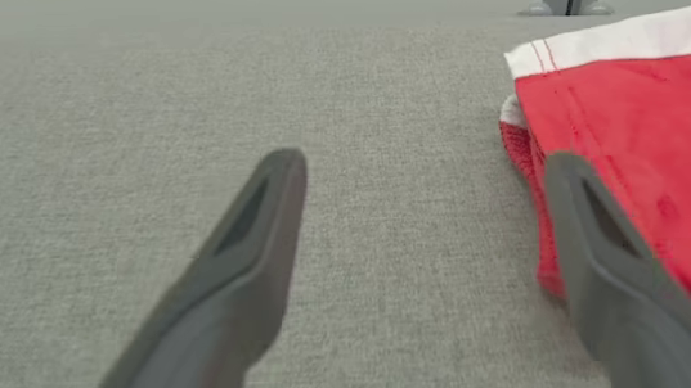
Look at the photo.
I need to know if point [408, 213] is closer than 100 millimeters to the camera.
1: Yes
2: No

2

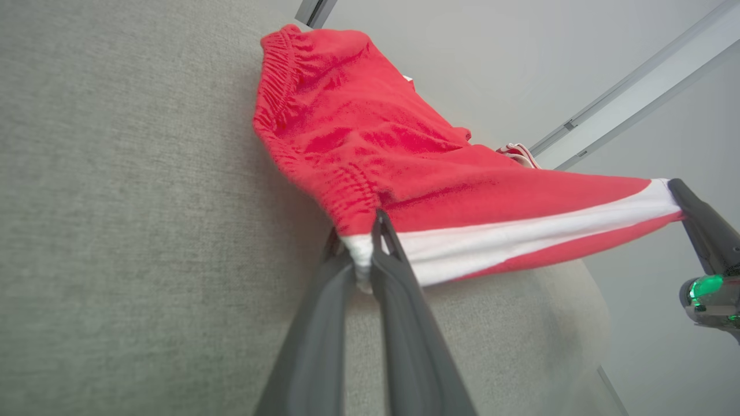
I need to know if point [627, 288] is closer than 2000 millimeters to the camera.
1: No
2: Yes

2

